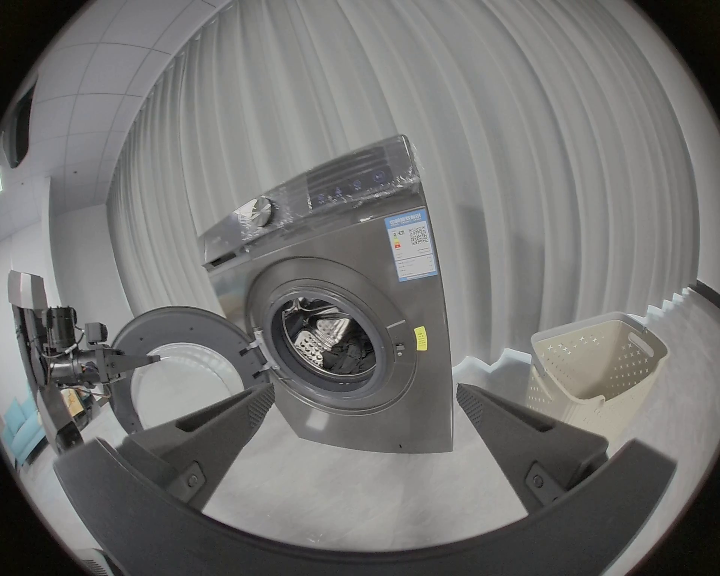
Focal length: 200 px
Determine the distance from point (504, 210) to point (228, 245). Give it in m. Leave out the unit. 0.890
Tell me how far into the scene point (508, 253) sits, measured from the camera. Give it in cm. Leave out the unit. 64.0
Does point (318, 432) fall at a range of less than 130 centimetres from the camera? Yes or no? Yes.
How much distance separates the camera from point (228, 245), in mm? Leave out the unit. 404
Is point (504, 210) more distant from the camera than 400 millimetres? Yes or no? Yes.
